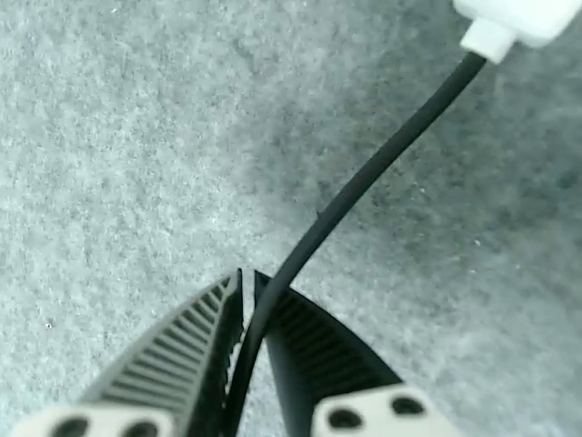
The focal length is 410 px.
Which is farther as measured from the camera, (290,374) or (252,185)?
(252,185)

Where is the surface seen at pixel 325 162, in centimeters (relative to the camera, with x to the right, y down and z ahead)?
(1.4, -1.8, 13.4)

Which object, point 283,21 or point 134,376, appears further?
point 283,21

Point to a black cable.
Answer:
(363, 182)

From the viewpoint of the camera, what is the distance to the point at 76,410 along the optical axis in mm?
72

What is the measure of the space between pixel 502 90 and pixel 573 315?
6.7 centimetres

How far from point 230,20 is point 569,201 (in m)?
0.114

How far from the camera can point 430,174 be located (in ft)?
0.402

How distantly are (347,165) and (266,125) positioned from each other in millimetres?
31

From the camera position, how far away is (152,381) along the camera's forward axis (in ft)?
0.272

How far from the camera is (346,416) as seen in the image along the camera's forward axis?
2.89 inches

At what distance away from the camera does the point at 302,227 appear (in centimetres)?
14.2

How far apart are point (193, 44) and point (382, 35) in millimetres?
64

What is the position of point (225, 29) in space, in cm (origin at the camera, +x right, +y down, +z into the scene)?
(-1.9, -6.1, 13.6)

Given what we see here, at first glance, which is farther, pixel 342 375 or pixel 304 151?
pixel 304 151

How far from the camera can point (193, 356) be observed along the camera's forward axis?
8.9 cm

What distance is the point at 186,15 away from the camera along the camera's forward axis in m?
0.140

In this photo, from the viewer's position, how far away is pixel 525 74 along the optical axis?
109 mm
